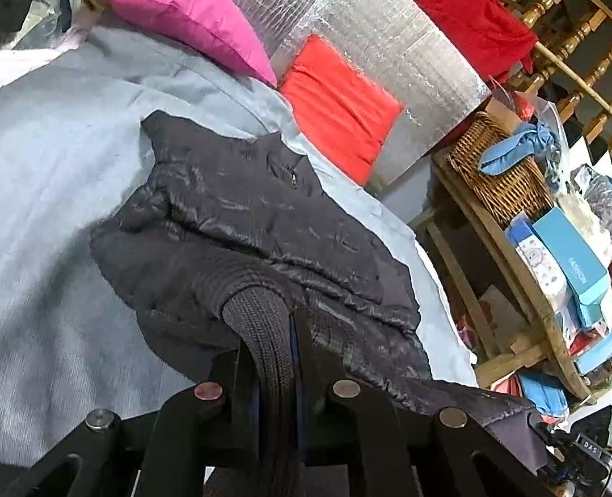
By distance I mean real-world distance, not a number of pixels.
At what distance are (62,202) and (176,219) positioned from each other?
0.374 feet

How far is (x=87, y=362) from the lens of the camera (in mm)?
198

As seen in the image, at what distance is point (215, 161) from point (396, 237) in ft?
2.05

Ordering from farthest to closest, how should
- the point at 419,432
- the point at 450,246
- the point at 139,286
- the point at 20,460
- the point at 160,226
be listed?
the point at 450,246 → the point at 160,226 → the point at 139,286 → the point at 20,460 → the point at 419,432

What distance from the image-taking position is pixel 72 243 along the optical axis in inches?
9.53

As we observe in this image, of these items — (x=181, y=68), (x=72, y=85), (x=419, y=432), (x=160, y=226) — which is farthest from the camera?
(x=181, y=68)

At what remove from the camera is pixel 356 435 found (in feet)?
0.22

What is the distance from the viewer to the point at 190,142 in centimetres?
40.4

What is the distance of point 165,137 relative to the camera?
14.75 inches

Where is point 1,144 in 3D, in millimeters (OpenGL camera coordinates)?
(-301, 103, -236)

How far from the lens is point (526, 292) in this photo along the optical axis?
757 mm

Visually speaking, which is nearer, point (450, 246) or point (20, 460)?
point (20, 460)

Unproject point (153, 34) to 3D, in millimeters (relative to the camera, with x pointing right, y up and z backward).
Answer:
(-246, 359, -459)

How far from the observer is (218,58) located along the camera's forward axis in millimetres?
536

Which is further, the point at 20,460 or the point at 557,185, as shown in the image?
the point at 557,185

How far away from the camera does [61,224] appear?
0.24 metres

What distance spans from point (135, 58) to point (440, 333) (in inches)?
31.79

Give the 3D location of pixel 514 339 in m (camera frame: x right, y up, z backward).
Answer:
(0.610, -0.265, -0.854)

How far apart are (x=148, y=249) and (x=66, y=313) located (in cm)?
8.5

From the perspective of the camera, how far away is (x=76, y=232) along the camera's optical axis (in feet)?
0.82

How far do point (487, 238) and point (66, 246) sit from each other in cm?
101.7

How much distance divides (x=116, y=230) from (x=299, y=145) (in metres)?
0.60

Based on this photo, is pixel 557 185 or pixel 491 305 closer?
pixel 557 185
